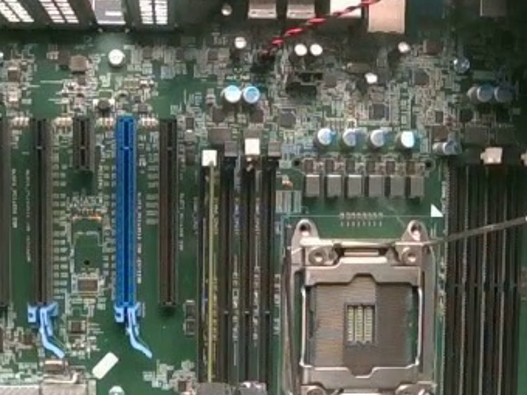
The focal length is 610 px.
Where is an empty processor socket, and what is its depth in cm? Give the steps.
Position in the image: (360, 322)
Edge pixels: (282, 321), (434, 321)
Span in the image = 434 - 282 = 152 px
Physical span ≈ 7.8 cm
Depth = focal length · physical span / span in the image = 610 · 7.8 / 152 = 31.3 cm
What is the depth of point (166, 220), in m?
0.29
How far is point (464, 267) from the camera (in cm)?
30.7
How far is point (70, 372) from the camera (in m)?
0.30
